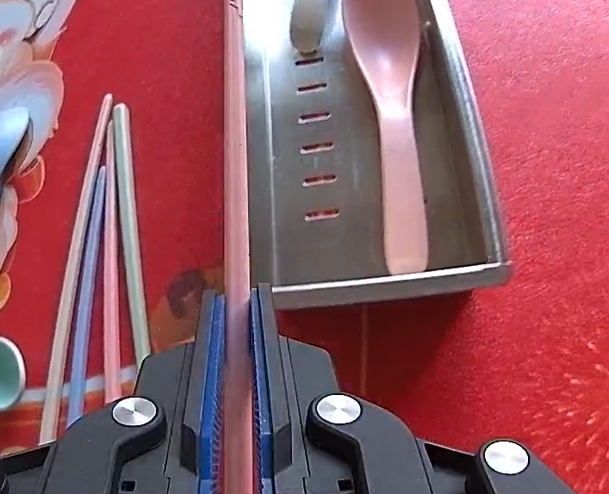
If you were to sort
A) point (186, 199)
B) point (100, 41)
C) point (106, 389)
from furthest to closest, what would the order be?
point (100, 41) > point (186, 199) > point (106, 389)

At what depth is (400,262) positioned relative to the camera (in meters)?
0.20

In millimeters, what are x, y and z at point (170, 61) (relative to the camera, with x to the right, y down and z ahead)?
(-72, -101, 272)

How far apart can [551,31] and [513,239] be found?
4.35 inches

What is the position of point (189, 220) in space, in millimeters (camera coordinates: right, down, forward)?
(-53, -12, 241)

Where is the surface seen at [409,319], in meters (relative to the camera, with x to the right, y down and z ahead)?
(0.042, 0.029, 0.208)

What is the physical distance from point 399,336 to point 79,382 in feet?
0.47

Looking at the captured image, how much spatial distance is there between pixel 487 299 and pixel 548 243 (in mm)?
35

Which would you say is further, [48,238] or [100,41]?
[100,41]

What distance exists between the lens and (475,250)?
0.19 meters

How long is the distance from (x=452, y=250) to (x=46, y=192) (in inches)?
8.23

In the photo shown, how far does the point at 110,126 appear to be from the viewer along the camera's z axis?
264 millimetres

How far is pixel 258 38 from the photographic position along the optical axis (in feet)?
0.85

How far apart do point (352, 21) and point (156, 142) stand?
11.5 centimetres

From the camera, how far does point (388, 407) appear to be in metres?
0.20

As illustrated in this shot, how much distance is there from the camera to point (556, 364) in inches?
7.49

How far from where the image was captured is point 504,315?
201 mm

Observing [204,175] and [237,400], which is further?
[204,175]

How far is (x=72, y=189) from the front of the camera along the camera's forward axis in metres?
0.26

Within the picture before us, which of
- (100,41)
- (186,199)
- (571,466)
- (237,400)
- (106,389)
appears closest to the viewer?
(237,400)

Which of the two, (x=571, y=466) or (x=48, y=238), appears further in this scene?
(x=48, y=238)

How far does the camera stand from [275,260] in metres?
0.22

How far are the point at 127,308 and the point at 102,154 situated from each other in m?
0.09
